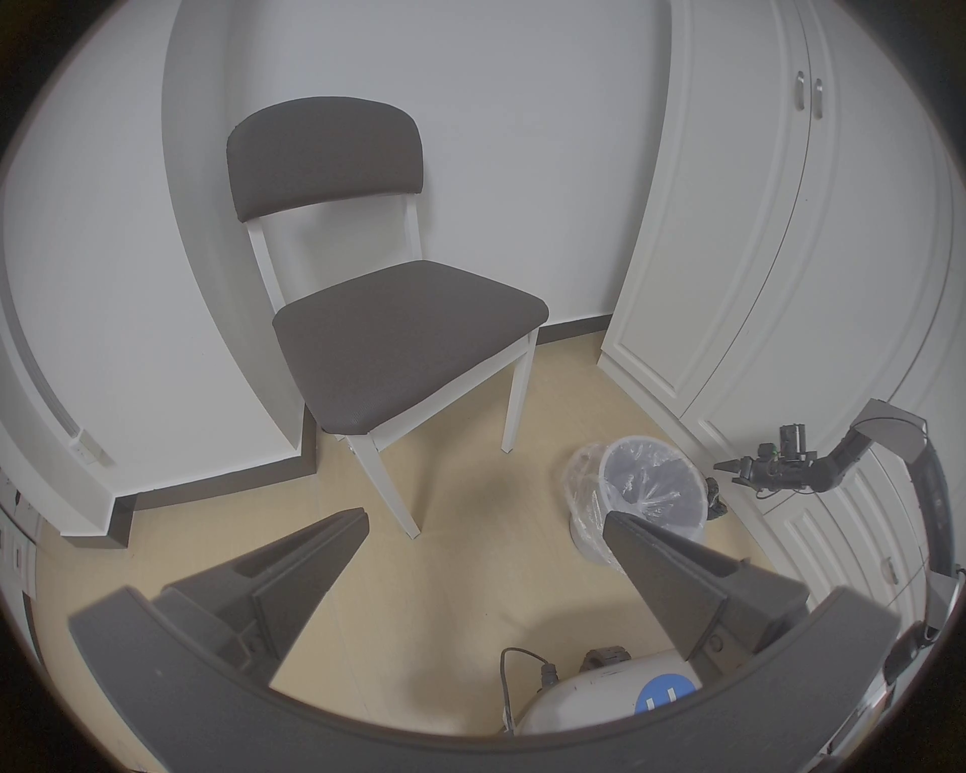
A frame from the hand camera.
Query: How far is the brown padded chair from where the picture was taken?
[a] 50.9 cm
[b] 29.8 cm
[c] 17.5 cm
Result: b
